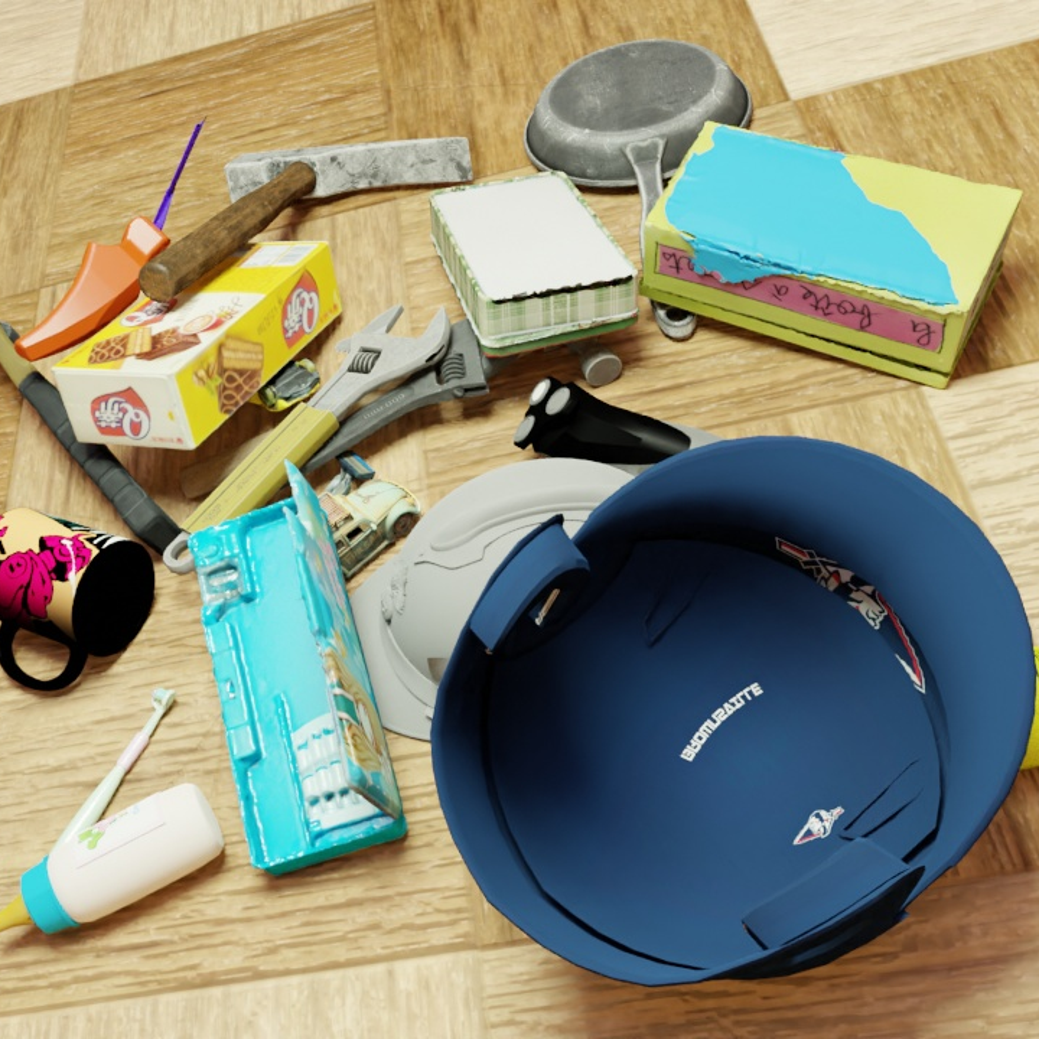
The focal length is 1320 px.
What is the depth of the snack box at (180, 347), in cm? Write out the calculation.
Edge pixels: (77, 440), (328, 244)
Actual size parallel to the image plane ≈ 23.9 cm
Size in pixels = √((328 − 77)² + (440 − 244)²) = 318 px
Distance from the camera = focal length × actual size / size in pixels = 1320 × 23.9 / 318 = 99.2 cm
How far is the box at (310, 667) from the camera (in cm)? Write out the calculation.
Edge pixels: (289, 463), (388, 842)
Actual size parallel to the image plane ≈ 23.1 cm
Size in pixels = √((388 − 289)² + (842 − 463)²) = 392 px
Distance from the camera = focal length × actual size / size in pixels = 1320 × 23.1 / 392 = 77.8 cm
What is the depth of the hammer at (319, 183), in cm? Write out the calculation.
Edge pixels: (138, 276), (467, 139)
Actual size parallel to the image plane ≈ 28.1 cm
Size in pixels = √((467 − 138)² + (276 − 139)²) = 356 px
Distance from the camera = focal length × actual size / size in pixels = 1320 × 28.1 / 356 = 104.2 cm
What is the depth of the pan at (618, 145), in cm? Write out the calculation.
Edge pixels: (674, 40), (674, 340)
Actual size parallel to the image plane ≈ 23.9 cm
Size in pixels = 340 − 40 = 300 px
Distance from the camera = focal length × actual size / size in pixels = 1320 × 23.9 / 300 = 105.2 cm
